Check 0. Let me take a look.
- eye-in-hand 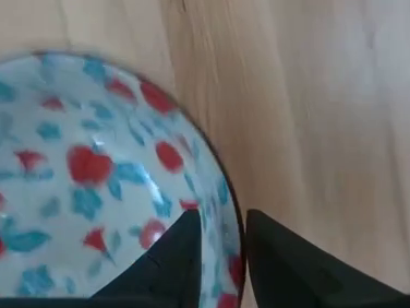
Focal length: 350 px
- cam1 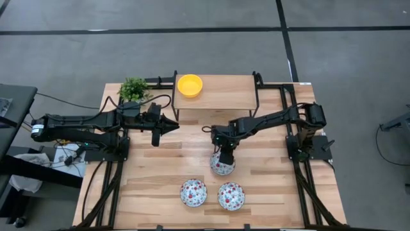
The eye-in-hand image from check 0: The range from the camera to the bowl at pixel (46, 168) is 6.0 inches.
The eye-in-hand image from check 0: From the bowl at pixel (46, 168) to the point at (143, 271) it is 4.1 inches.
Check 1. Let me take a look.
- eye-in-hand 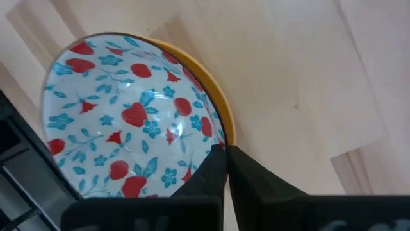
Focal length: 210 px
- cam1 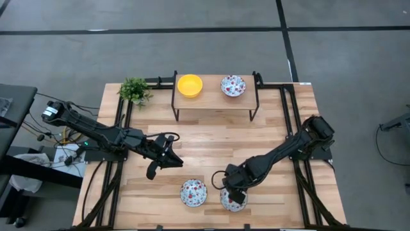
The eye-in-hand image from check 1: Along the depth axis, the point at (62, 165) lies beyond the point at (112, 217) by 4.0 inches.
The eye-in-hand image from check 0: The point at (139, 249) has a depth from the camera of 5.9 inches.
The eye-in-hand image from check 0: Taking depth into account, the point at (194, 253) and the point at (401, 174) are 4.0 inches apart.
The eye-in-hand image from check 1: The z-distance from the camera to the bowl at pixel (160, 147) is 6.7 inches.
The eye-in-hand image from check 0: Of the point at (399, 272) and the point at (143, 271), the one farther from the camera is the point at (399, 272).
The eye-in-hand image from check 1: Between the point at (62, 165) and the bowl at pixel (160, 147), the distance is 2.6 inches.
